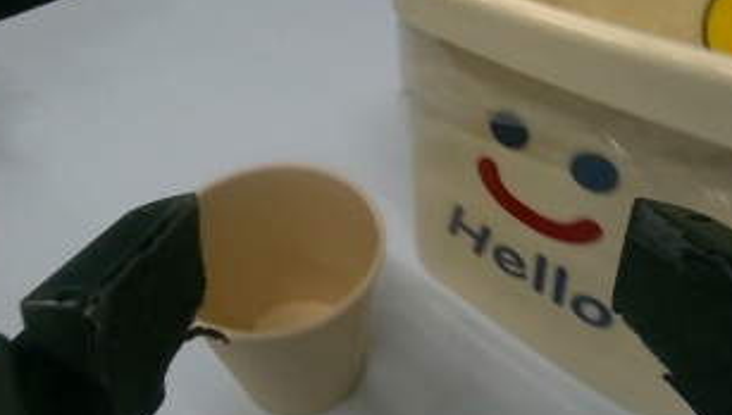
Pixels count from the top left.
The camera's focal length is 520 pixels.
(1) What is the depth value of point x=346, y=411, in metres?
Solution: ~0.211 m
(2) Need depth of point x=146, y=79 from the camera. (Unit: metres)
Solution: ~0.389 m
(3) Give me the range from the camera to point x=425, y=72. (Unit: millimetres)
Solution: ~169 mm
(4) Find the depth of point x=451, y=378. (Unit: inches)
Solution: ~8.6 in
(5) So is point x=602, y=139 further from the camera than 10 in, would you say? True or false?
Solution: False
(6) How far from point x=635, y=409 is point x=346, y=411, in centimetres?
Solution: ~11.2 cm
